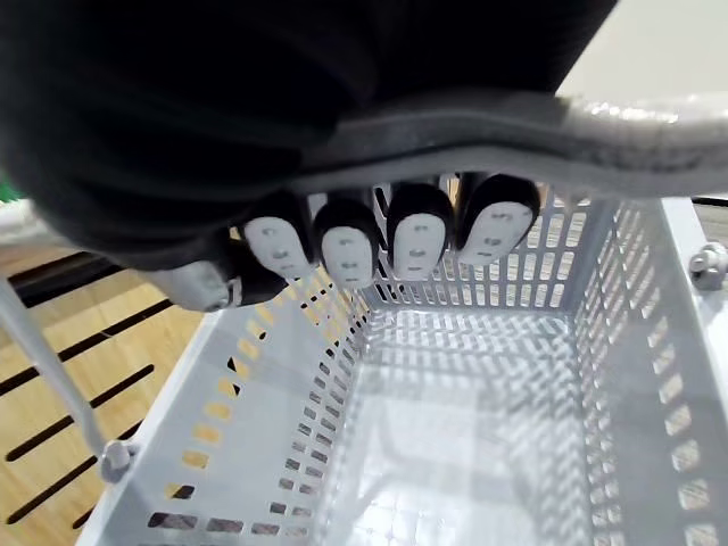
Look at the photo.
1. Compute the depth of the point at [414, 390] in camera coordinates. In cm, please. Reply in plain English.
The distance from the camera to the point at [414, 390] is 35 cm.
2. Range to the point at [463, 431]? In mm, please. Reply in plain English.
The estimated depth of the point at [463, 431] from the camera is 318 mm.
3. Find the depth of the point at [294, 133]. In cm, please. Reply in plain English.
The range from the camera to the point at [294, 133] is 6 cm.
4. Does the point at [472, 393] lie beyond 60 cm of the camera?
no
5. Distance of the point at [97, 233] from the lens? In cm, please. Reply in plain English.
From the viewpoint of this photo, the point at [97, 233] is 6 cm away.
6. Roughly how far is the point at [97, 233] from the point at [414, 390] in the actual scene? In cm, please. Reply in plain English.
The point at [414, 390] lies at a distance from the point at [97, 233] of about 33 cm.
